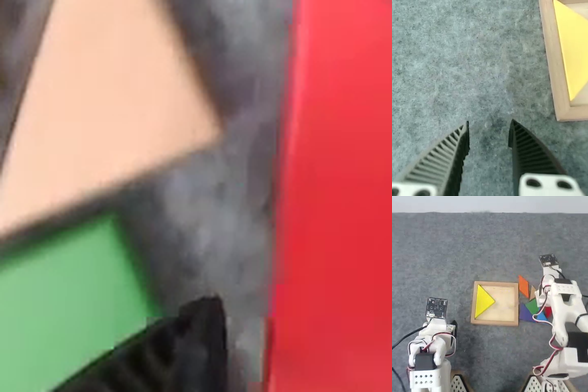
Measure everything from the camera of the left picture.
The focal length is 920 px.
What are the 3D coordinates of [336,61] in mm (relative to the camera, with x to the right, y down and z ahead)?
(17, -16, 110)

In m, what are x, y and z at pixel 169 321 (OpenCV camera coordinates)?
(-0.003, 0.015, 0.111)

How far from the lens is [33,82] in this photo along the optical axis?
115mm

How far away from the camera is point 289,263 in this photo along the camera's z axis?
0.374ft

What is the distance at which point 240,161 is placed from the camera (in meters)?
0.124

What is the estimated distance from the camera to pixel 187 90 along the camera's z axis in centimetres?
11.4

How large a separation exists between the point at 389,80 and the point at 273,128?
0.059 feet

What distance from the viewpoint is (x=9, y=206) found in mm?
120

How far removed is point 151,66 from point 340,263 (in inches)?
1.33

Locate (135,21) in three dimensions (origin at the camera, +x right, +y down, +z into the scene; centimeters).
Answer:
(-0.7, -2.1, 11.2)

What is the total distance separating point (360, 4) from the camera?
0.109 metres

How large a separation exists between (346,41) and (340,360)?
40mm

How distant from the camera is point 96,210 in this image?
0.418 ft

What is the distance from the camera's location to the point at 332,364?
118mm

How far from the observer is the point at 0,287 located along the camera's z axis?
12.3 centimetres

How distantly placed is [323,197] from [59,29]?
38 mm
